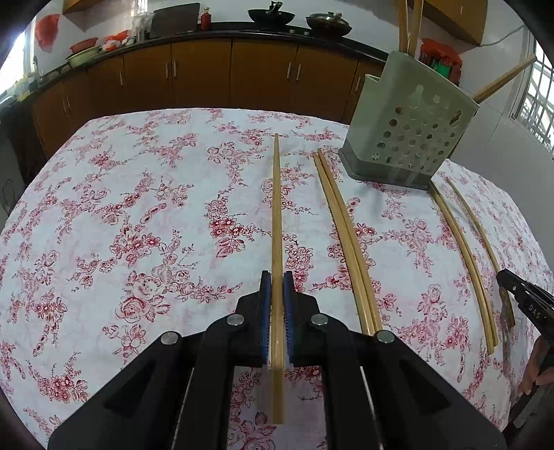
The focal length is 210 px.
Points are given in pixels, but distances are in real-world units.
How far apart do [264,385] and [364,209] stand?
0.543 feet

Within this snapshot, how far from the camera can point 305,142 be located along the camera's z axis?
9.79 inches

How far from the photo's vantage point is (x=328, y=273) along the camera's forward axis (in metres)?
0.141

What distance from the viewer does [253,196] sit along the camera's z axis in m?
0.177

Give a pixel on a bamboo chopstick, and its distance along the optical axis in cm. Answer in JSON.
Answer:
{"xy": [277, 214], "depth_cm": 16.0}

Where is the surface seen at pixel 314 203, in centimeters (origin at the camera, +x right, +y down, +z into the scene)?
(3.3, -1.8, 18.2)

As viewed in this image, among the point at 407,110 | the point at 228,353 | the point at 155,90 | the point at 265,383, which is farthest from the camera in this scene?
the point at 155,90

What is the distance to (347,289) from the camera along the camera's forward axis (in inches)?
5.30

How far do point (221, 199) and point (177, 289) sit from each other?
0.082 meters

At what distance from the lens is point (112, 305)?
10.0cm

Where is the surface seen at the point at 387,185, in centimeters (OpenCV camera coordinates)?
(13.1, -4.7, 22.3)

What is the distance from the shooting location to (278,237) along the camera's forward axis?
0.483 feet

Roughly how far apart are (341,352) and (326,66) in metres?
1.393

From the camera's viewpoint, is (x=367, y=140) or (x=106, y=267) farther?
(x=367, y=140)

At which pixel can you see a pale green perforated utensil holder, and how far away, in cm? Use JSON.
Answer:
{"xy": [408, 132], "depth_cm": 17.0}

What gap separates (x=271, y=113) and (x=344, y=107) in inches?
46.78

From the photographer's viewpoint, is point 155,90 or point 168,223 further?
point 155,90

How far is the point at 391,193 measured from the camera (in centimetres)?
21.4

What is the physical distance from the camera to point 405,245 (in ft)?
0.549
